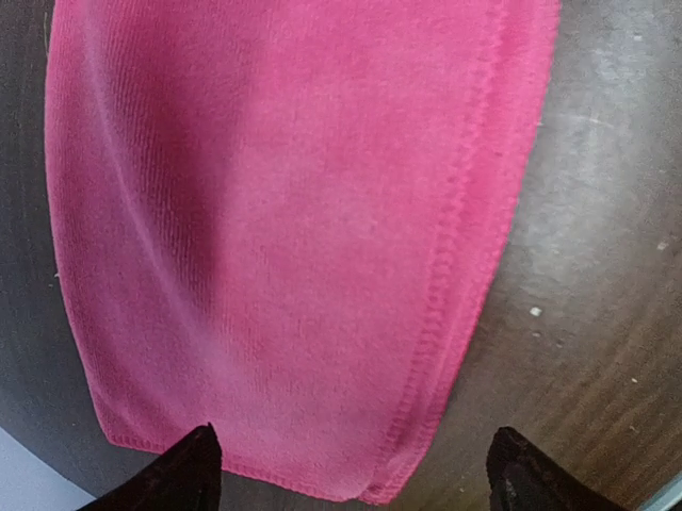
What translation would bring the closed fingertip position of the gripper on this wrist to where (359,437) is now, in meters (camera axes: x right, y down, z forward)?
(0.002, 0.011, 0.031)

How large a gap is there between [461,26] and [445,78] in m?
0.015

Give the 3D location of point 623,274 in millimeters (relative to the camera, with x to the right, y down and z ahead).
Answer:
(85, 2, 89)

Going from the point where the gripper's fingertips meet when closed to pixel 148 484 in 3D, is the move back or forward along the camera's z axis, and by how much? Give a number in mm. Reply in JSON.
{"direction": "back", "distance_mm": 34}

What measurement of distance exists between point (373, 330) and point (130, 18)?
12.0 cm

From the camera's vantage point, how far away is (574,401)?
11.1 cm

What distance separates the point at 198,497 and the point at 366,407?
0.207ft

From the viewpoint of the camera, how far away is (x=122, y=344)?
0.124 metres

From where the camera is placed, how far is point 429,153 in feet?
0.280

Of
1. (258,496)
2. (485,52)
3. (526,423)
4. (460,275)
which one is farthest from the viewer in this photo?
(258,496)

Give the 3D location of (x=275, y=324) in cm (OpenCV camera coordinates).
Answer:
(-2.4, 1.8, 11.1)

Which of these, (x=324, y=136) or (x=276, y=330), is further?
(x=276, y=330)

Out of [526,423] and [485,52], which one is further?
[526,423]

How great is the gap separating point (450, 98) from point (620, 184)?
5.5 cm

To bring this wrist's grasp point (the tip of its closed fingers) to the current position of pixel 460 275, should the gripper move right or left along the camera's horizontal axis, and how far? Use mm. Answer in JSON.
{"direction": "right", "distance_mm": 29}

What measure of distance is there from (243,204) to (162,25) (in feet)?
0.197

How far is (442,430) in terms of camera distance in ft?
0.405

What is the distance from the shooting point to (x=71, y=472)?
0.227m

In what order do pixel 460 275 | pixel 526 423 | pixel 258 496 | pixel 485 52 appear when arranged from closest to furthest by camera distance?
pixel 485 52 → pixel 460 275 → pixel 526 423 → pixel 258 496

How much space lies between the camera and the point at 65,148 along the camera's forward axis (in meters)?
0.094

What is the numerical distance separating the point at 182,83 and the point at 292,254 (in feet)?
0.196

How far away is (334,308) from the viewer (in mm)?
105

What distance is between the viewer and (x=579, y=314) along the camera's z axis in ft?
0.318

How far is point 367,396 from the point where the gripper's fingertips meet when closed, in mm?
25

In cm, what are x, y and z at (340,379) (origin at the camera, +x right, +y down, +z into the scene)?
(-0.3, 3.7, 11.4)

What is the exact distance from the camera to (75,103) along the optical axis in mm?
88
